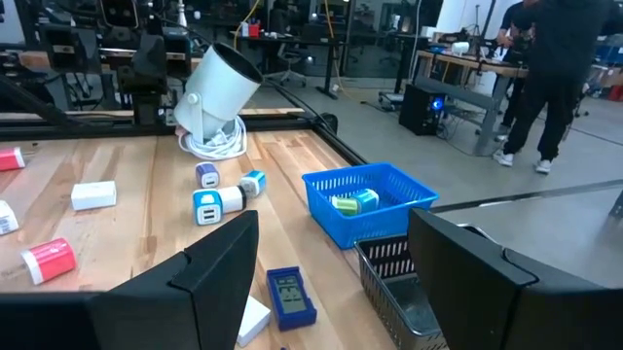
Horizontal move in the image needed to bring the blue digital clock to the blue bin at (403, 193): right.
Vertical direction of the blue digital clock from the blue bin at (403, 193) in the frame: down
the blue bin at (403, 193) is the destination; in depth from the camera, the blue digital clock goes farther
